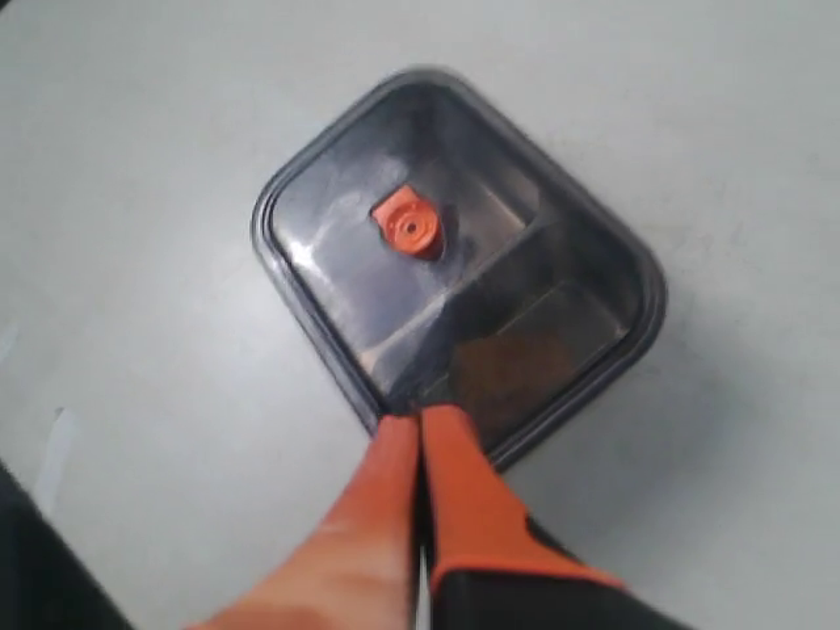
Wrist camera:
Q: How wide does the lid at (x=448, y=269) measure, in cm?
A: Best guess: 15.6cm.
